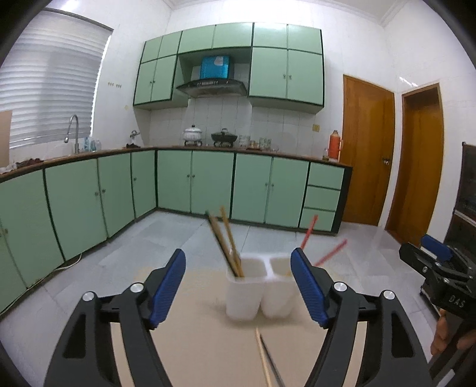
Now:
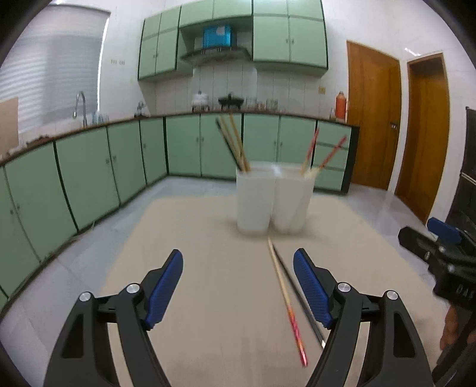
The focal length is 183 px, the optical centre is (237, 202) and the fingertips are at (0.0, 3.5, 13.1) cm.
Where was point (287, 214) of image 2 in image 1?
[276, 305]
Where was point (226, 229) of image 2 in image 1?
[215, 315]
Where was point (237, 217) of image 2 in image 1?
[227, 303]
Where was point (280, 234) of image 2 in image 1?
[268, 320]
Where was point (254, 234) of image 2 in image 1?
[243, 320]
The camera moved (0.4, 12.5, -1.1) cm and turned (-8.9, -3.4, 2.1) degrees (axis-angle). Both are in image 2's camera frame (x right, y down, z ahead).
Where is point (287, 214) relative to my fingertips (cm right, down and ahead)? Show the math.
Same point in image 1: (276, 305)
Lens distortion: too large to triangulate
Depth by eye ≈ 34.5 cm
Right of the camera ≈ 9.7 cm
Down from the camera ≈ 2.3 cm
Offset = (right, down, depth) - fingertips = (9.7, 2.3, 34.5) - (0.0, 3.5, 13.1) = (9.7, -1.2, 21.4) cm
Between the fingers? no
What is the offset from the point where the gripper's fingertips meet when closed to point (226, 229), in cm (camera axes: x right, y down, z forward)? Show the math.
Same point in image 1: (215, 315)
Lens distortion: too large to triangulate
Depth by eye ≈ 36.8 cm
Right of the camera ≈ -2.2 cm
Down from the camera ≈ 5.6 cm
Offset = (right, down, depth) - fingertips = (-2.2, 5.6, 36.8) - (0.0, 3.5, 13.1) = (-2.2, 2.1, 23.7) cm
Between the fingers? no
